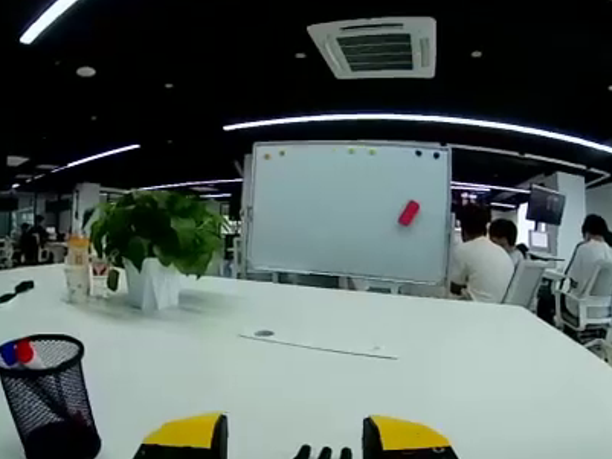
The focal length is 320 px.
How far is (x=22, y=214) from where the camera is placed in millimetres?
4238

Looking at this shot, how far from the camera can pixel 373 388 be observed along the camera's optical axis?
1.235 ft

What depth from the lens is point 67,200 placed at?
4534mm

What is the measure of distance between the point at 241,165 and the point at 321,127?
1.347 m

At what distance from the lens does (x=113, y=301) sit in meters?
0.757

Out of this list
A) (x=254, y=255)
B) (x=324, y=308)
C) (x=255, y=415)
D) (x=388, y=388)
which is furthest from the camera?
(x=254, y=255)

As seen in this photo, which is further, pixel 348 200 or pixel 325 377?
pixel 348 200

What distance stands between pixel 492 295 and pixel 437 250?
0.689 metres

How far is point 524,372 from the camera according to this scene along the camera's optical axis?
39.3 cm

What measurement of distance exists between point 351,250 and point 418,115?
2976mm

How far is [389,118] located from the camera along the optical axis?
379.4cm

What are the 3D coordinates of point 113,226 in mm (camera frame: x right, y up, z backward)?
(-443, 20, -655)

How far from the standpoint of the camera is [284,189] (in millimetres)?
1453

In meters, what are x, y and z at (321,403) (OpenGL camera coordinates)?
(0.020, -0.199, -0.334)

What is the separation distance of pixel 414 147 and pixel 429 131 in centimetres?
348.5

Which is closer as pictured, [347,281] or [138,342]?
[138,342]

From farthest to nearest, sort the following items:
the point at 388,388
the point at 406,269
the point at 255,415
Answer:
the point at 406,269
the point at 388,388
the point at 255,415

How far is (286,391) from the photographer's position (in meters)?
0.361

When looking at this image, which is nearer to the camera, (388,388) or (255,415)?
(255,415)

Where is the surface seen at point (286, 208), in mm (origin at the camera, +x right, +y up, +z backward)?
(-88, 97, -1452)

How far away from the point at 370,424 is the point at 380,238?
128.1 cm

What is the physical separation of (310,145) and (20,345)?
1375 millimetres

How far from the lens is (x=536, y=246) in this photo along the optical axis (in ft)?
9.153
